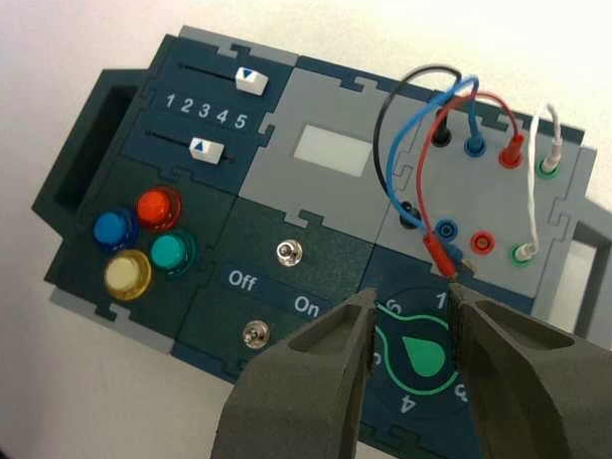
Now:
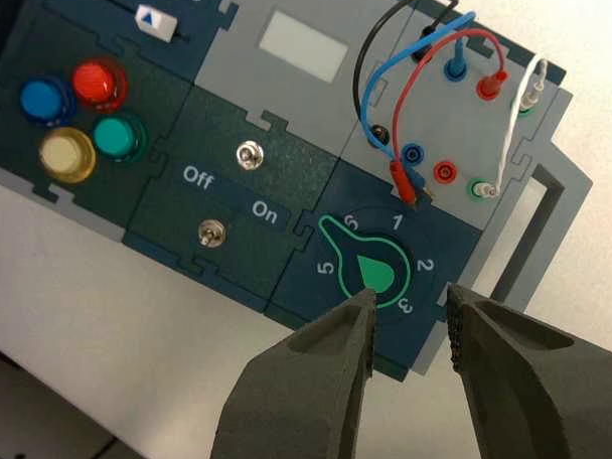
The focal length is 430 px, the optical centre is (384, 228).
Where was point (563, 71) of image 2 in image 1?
[580, 132]
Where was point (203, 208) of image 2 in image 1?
[248, 310]
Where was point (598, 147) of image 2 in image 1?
out of view
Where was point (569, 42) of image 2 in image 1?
[585, 116]
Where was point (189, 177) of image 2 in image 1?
[234, 281]
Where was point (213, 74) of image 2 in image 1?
[255, 186]
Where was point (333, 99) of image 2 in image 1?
[364, 191]
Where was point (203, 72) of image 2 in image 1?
[246, 185]
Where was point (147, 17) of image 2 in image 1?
[199, 145]
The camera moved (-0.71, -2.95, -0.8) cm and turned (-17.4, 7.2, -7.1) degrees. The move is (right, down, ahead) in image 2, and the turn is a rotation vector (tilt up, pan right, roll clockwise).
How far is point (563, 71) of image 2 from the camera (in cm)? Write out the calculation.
Match in image 1: (580, 132)
Lens distortion: small
Corrected for the turn = (580, 132) rotated by (17.4, -7.2, 7.1) degrees = (555, 15)
Disparity in y = 15 - 71 = -56 px
Pixels from centre = 15 - 228 = -213 px
Depth = (focal length × move down - pixels from centre × move ahead) / disparity = (430 × (-2.95) - (-213) × (-0.8)) / (-56) = (-1268.5 - 170.4) / (-56) = -1438.9 / (-56) = 25.7 cm
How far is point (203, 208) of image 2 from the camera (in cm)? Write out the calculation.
Match in image 1: (248, 310)
Lens distortion: small
Corrected for the turn = (248, 310) rotated by (17.4, -7.2, 7.1) degrees = (185, 157)
Disparity in y = 157 - 208 = -51 px
Pixels from centre = 157 - 228 = -71 px
Depth = (focal length × move down - pixels from centre × move ahead) / disparity = (430 × (-2.95) - (-71) × (-0.8)) / (-51) = (-1268.5 - 56.8) / (-51) = -1325.3 / (-51) = 26.0 cm
